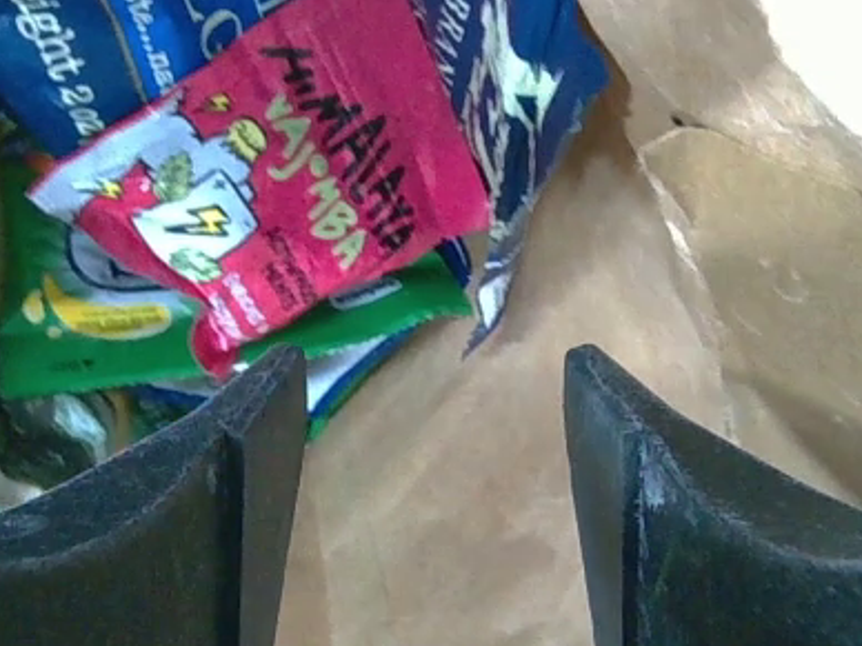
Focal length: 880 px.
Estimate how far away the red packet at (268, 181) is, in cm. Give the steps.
True size ~ 7.1 cm
Edges: (205, 68), (332, 295)
Size in the image = sqrt((332 - 205)**2 + (295 - 68)**2) = 260 px
Depth = focal length * true size / size in the image = 880 * 7.1 / 260 = 24.0 cm
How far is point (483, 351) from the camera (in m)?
0.262
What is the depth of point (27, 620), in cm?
5.0
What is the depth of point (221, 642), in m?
0.090
